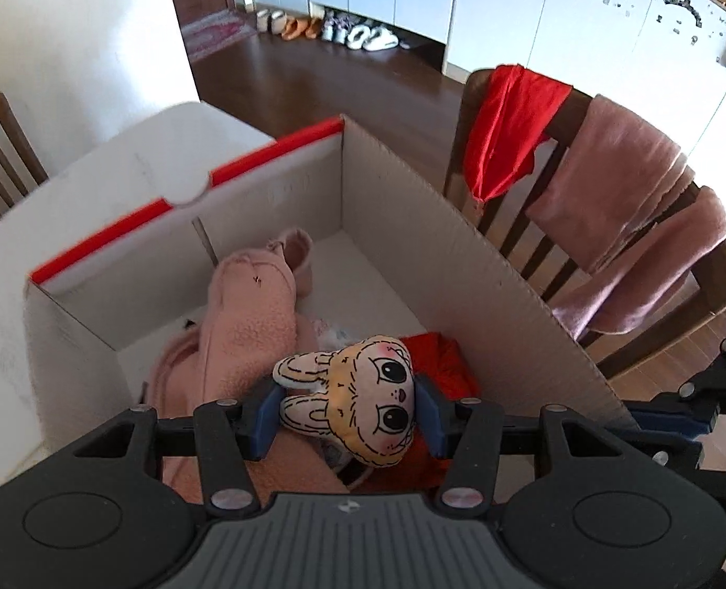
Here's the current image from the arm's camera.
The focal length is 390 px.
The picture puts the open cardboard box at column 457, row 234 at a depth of 7 in.
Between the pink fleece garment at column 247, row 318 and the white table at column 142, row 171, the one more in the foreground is the pink fleece garment.
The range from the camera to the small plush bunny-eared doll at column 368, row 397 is 5 in.
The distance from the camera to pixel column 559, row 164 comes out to 18 in.
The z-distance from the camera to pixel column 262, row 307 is 7 in.
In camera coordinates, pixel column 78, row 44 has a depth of 26 in.
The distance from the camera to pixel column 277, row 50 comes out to 76 in.
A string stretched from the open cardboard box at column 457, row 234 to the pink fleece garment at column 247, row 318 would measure 4 in.
